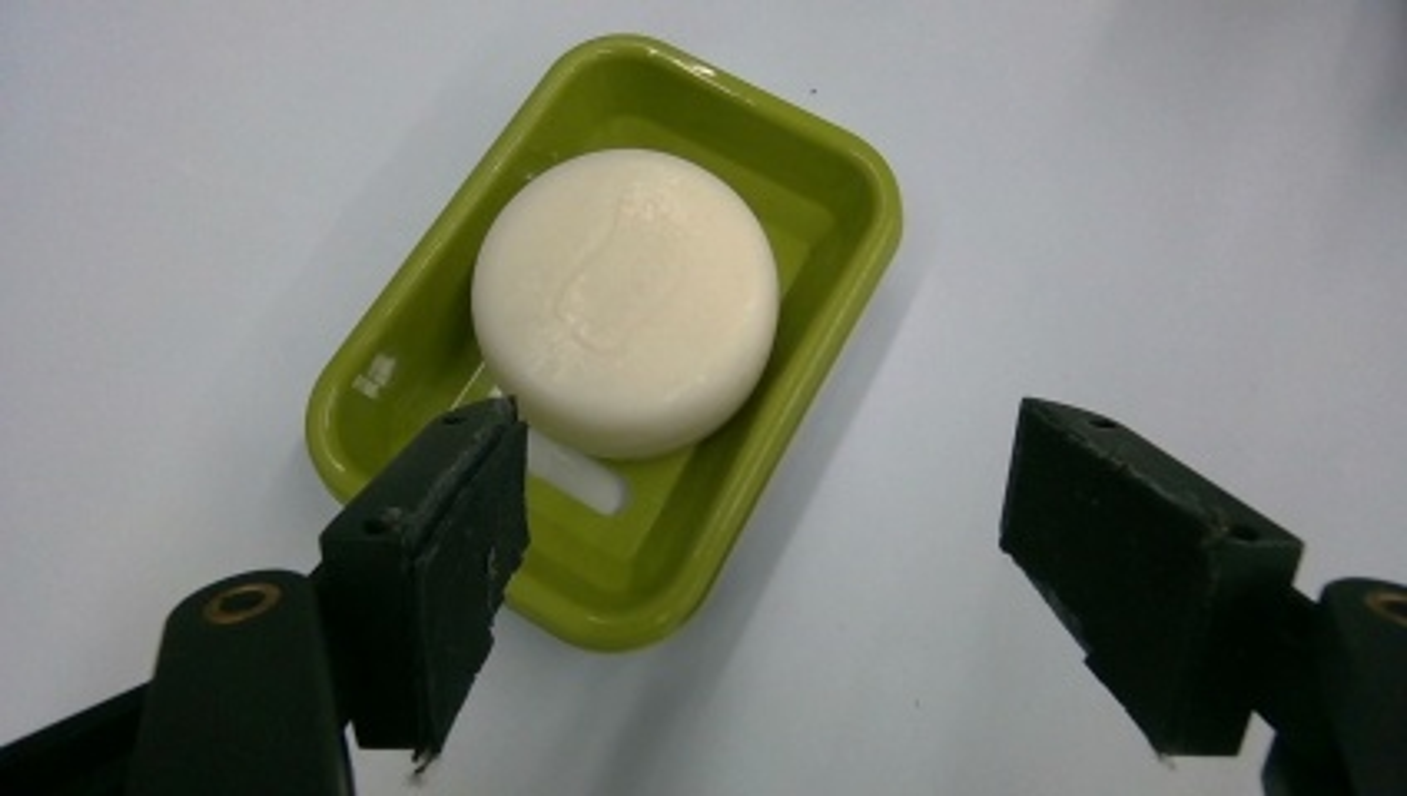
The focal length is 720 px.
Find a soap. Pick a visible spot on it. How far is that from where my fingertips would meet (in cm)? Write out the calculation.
Where the fingertips would meet: pixel (765, 446), depth ≈ 11.4 cm
Soap: pixel (625, 300), depth ≈ 14.9 cm
Forward = object depth - fingertip depth = 14.9 - 11.4 = 3.5 cm
Right of the fingertips ≈ -2.6 cm
Down from the fingertips ≈ -2.8 cm
Distance = sqrt(forward^2 + right^2 + down^2) = sqrt(3.5^2 + (-2.6)^2 + (-2.8)^2) = 5.2 cm
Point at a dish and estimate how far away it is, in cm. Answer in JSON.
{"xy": [831, 200], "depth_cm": 18.4}
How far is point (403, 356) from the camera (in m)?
0.168
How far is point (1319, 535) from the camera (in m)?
0.184
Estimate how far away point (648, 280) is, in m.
0.150
